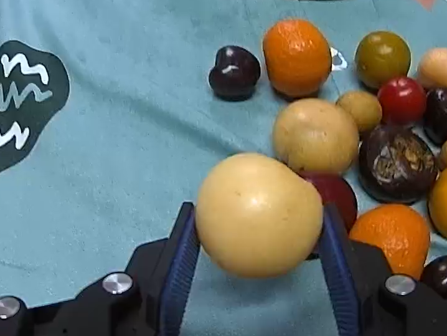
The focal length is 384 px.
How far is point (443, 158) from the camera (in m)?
0.207
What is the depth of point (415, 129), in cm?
23.1
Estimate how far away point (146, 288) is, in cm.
7.7
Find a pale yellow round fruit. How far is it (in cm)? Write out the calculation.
Location: (257, 214)
Opposite edges: (202, 182), (309, 254)
Span in the image = √((309 − 202)² + (254 − 182)²) = 129 px
Physical span ≈ 3.8 cm
Depth = focal length × physical span / span in the image = 384 × 3.8 / 129 = 11.3 cm
